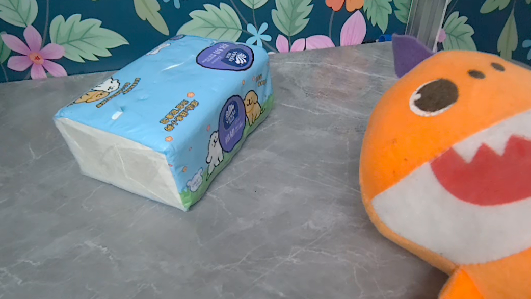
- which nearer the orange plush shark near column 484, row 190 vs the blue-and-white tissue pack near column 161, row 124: orange plush shark
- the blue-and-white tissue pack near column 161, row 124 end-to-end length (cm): 15.7
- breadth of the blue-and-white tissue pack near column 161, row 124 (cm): 10.5
